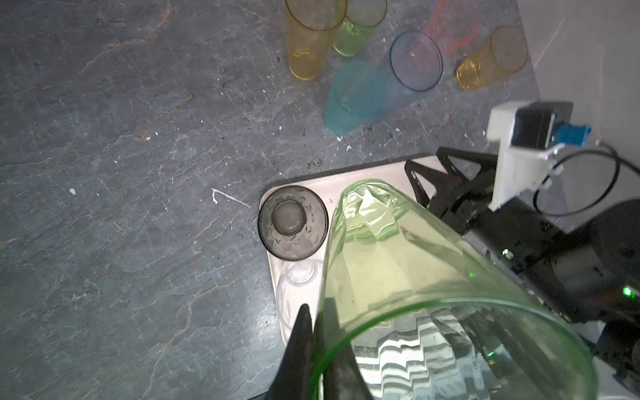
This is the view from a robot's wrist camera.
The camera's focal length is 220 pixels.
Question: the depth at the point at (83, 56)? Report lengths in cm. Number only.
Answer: 36.0

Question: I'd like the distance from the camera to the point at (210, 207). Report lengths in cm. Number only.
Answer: 38.0

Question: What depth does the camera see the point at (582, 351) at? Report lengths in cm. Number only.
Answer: 7.1

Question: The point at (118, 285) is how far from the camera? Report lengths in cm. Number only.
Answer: 34.9

